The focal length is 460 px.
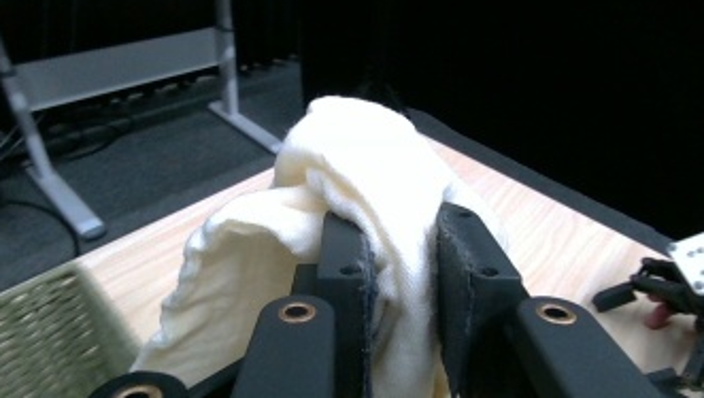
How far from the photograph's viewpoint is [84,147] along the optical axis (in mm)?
1773

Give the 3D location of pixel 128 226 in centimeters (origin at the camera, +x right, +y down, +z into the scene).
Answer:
(-70.7, 8.8, 146.5)

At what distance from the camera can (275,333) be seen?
0.211ft

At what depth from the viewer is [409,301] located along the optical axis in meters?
0.090

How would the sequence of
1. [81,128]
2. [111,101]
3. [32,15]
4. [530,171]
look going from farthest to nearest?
[111,101] > [81,128] > [32,15] > [530,171]

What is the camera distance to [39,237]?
1424 millimetres

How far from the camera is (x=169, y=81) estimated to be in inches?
84.65

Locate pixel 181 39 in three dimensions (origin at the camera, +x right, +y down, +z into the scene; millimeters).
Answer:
(-639, -599, 1754)

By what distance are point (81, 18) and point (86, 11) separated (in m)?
0.028

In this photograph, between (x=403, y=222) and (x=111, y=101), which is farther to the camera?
(x=111, y=101)

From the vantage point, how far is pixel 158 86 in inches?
83.73

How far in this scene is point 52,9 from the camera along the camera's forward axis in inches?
62.85

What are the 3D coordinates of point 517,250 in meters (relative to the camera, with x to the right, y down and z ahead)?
(0.197, 0.061, 0.543)

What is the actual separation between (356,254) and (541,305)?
3.2 centimetres

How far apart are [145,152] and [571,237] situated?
1.635 m

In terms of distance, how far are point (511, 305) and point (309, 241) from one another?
0.048m

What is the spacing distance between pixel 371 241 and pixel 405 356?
0.94 inches

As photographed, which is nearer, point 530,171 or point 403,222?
point 403,222

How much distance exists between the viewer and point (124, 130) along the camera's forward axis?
1.884 m

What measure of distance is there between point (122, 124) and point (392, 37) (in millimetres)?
1194

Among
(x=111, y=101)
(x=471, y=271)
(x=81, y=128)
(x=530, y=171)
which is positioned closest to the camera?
(x=471, y=271)

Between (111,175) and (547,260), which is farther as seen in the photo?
(111,175)

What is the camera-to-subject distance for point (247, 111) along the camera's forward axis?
6.906ft
